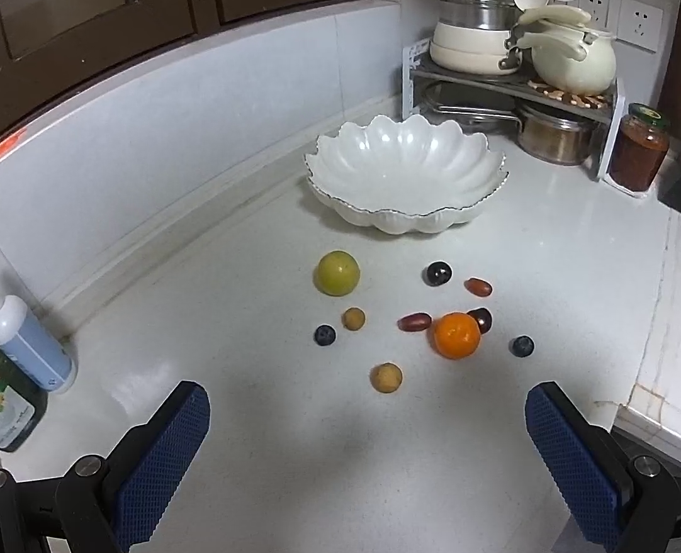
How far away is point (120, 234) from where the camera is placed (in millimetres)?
457

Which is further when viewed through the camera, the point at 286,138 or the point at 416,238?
the point at 286,138

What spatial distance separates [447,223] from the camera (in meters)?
0.445

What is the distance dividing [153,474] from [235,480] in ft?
0.864

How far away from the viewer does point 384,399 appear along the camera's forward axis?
1.117 ft

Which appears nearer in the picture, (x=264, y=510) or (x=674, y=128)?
(x=264, y=510)

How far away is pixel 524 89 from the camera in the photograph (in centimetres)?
53.8

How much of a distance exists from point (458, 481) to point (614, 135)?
1.808 ft

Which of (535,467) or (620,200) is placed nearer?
(535,467)

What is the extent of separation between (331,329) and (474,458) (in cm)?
18.7

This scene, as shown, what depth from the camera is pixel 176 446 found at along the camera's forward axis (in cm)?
8.7

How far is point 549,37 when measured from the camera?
0.438m

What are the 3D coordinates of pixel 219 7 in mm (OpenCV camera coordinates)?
(-187, -395, 452)

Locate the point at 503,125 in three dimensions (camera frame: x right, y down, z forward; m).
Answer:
(0.337, -0.317, 0.712)

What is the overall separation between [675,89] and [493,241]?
0.499m

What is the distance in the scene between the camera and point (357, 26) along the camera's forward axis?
576 millimetres

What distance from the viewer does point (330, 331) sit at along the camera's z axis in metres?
0.387
